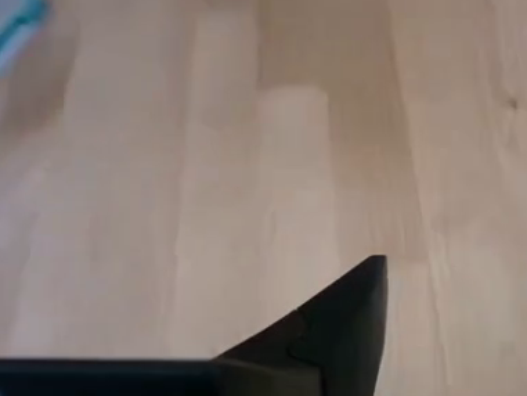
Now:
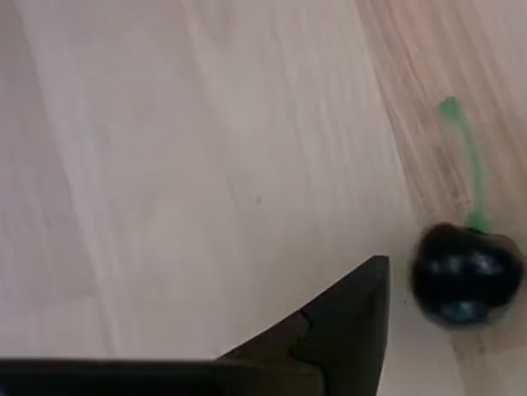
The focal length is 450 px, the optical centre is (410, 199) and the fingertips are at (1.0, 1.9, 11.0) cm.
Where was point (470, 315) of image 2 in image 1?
out of view
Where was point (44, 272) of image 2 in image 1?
[398, 249]
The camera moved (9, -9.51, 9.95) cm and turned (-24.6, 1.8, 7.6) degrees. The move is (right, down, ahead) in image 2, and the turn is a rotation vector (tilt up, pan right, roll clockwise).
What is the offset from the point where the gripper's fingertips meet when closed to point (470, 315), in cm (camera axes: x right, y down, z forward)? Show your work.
Match in image 1: out of view, so can't triangulate
Depth ≈ 10.2 cm
Right of the camera = (x - centre x) * depth / focal length = (470 - 410) * 10.2 / 450 = 1.4 cm
Down from the camera = (y - centre y) * depth / focal length = (315 - 199) * 10.2 / 450 = 2.6 cm
From the fingertips = (right, down, depth) - fingertips = (1.4, 2.6, 10.2) - (1.0, 1.9, 11.0) = (0.4, 0.7, -0.8) cm
Would the fingertips close on that exact spot? yes
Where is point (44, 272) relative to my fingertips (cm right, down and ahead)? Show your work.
Match in image 1: (398, 249)
Lens distortion: small
Corrected for the turn = (398, 249) rotated by (24.6, -1.8, -7.6) degrees = (376, 53)
Disparity in x = 376 - 44 = 332 px
Pixels from centre = 376 - 410 = -34 px
Depth = (focal length * move right - pixels from centre * move ahead) / disparity = (450 * 9 - (-34) * 9.95) / 332 = (4050 - (-338.3)) / 332 = 4388.3 / 332 = 13.2 cm
Right of the camera ≈ -10.9 cm
Down from the camera ≈ 2.2 cm
From the fingertips = (right, down, depth) - fingertips = (-10.9, 2.2, 13.2) - (1.0, 1.9, 11.0) = (-11.9, 0.3, 2.2) cm
Would the fingertips close on that exact spot? no
